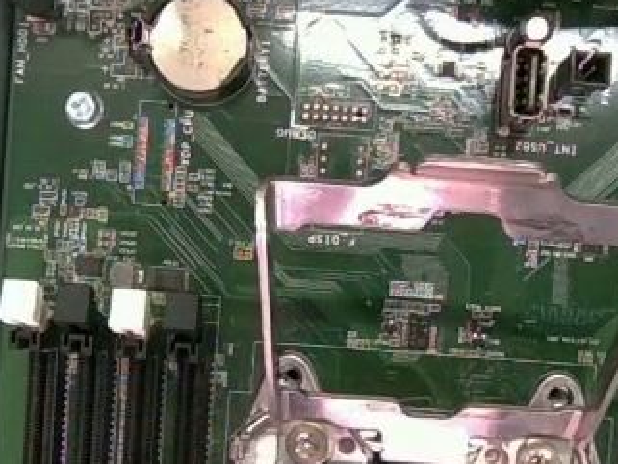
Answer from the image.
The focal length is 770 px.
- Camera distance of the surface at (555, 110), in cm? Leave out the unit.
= 15.8
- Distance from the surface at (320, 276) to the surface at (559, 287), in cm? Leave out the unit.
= 4.9
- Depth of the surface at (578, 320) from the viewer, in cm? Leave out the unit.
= 15.4
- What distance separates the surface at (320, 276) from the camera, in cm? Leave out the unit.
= 15.8
